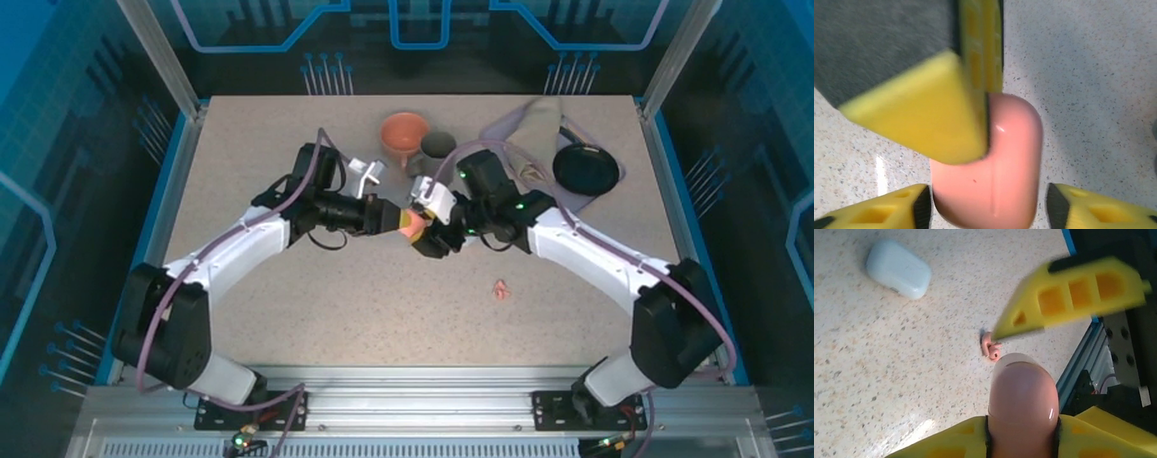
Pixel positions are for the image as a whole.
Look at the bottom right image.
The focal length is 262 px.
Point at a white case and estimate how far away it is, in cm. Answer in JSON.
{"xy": [898, 268], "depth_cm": 24.2}
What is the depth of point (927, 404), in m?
0.269
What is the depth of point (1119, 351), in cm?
15.7
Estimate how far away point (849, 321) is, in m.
0.221
